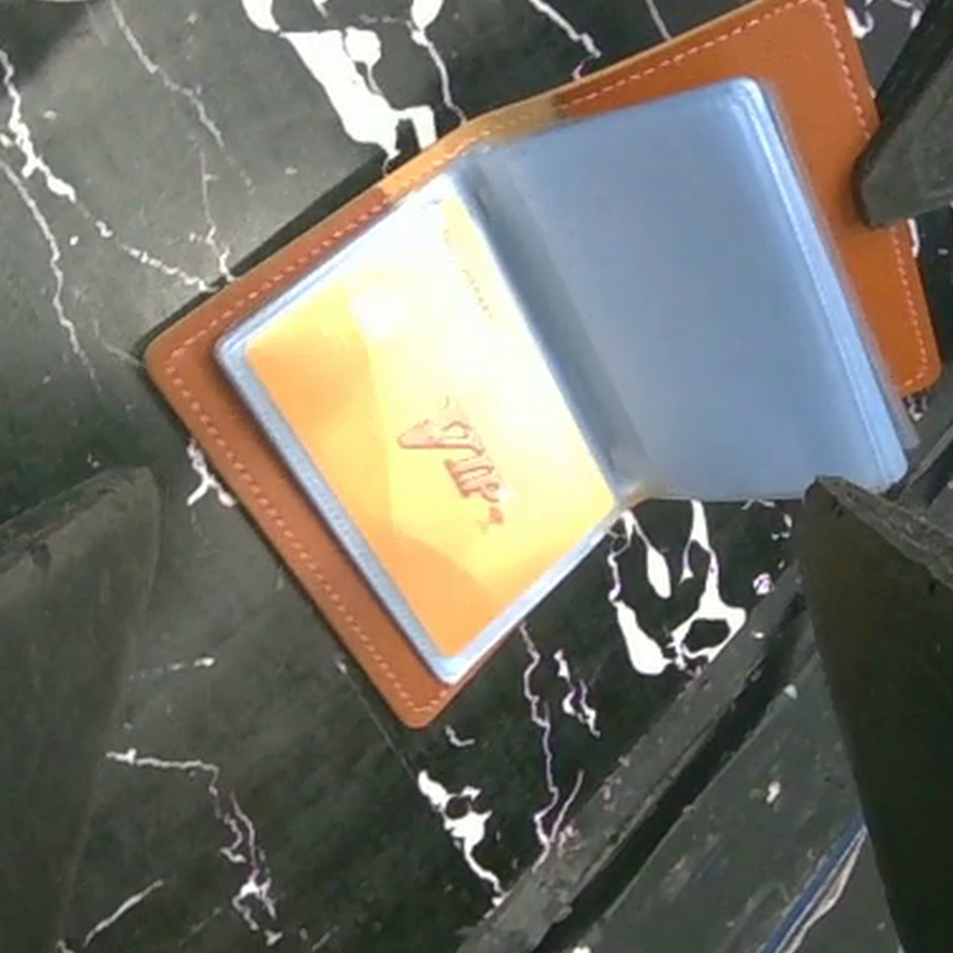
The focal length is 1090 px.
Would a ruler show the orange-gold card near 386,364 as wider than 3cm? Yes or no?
Yes

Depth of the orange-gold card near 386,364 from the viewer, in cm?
21.7cm

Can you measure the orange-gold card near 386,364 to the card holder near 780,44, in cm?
9.9cm

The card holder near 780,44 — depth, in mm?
213mm

